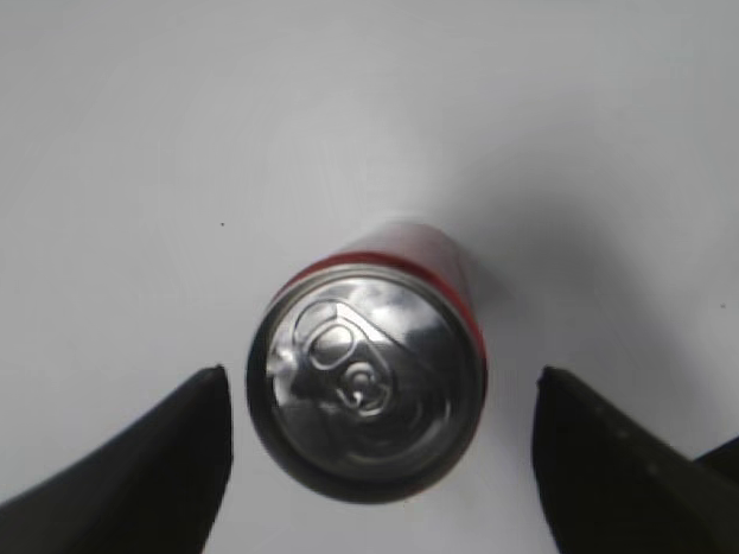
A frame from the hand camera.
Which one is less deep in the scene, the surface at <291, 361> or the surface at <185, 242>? surface at <291, 361>
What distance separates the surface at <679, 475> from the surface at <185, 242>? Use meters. 0.233
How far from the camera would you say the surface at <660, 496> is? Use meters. 0.075
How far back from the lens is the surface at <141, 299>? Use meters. 0.277
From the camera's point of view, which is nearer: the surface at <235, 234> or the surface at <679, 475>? surface at <679, 475>
